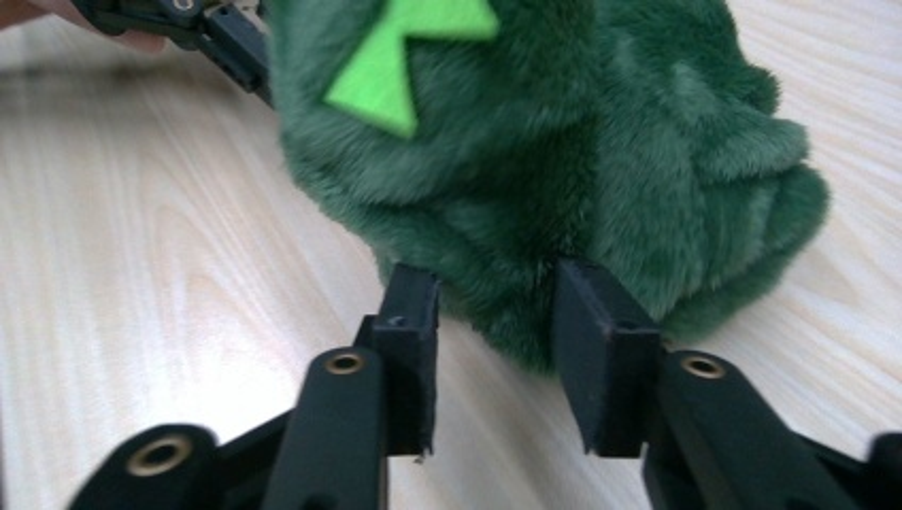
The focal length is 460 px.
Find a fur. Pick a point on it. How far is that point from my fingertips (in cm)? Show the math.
Where the fingertips would meet: at (486, 281), depth ~ 11.2 cm
Fur: at (554, 160), depth ~ 10.5 cm
Ahead = object depth - fingertip depth = 10.5 - 11.2 = -0.7 cm
Right of the fingertips ~ 1.5 cm
Down from the fingertips ~ -2.8 cm
Straight-line distance = sqrt(ahead**2 + right**2 + down**2) = sqrt((-0.7)**2 + 1.5**2 + (-2.8)**2) = 3.3 cm
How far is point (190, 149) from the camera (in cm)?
21.2
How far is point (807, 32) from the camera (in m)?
0.21
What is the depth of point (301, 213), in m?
0.18
